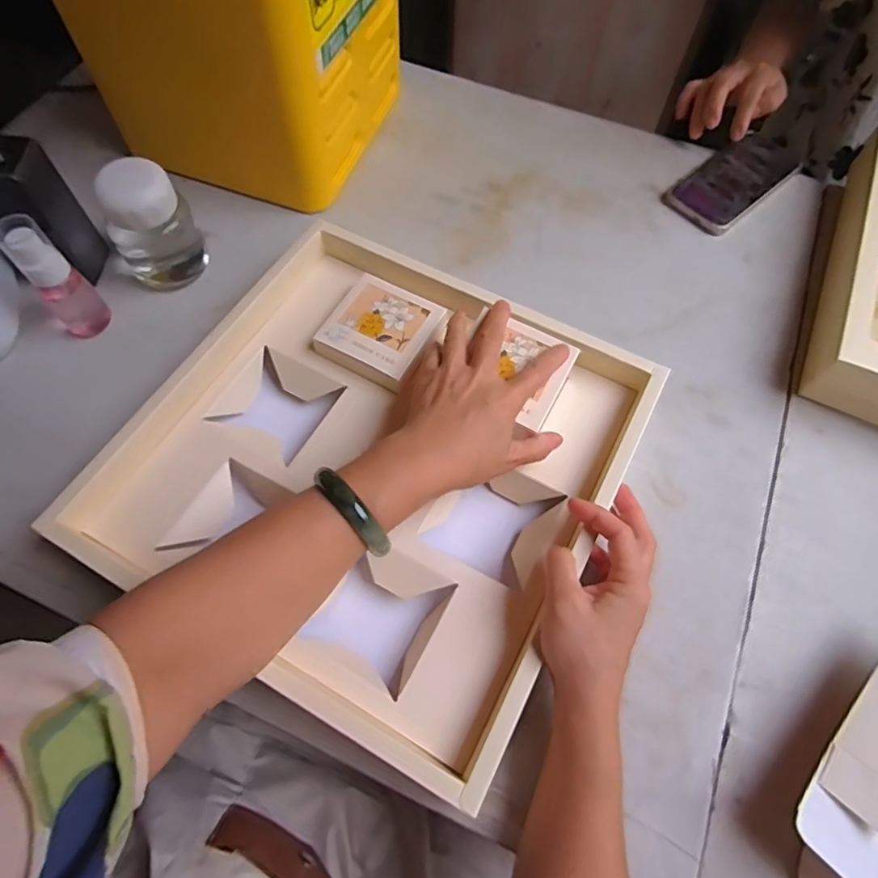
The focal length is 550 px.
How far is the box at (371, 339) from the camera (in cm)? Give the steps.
Edge pixels: (335, 308), (420, 350)
Real size parallel to the image plane: about 8.3 cm
Apparent size = sqrt((420 - 335)^2 + (350 - 308)^2) = 95 px
Depth = focal length * real size / apparent size = 550 * 8.3 / 95 = 48.1 cm
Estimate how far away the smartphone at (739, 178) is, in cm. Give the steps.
Edge pixels: (686, 218), (777, 143)
Real size parallel to the image plane: about 13.3 cm
Apparent size = sqrt((777 - 686)^2 + (218 - 143)^2) = 118 px
Depth = focal length * real size / apparent size = 550 * 13.3 / 118 = 62.0 cm
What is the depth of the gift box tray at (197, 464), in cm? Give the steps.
Edge pixels: (36, 519), (482, 804)
Real size parallel to the image plane: about 41.8 cm
Apparent size = sqrt((482 - 36)^2 + (804 - 519)^2) = 529 px
Depth = focal length * real size / apparent size = 550 * 41.8 / 529 = 43.5 cm
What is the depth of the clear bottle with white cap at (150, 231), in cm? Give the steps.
Edge pixels: (117, 158), (182, 287)
Real size parallel to the image plane: about 13.6 cm
Apparent size = sqrt((182 - 117)^2 + (287 - 158)^2) = 144 px
Depth = focal length * real size / apparent size = 550 * 13.6 / 144 = 51.9 cm
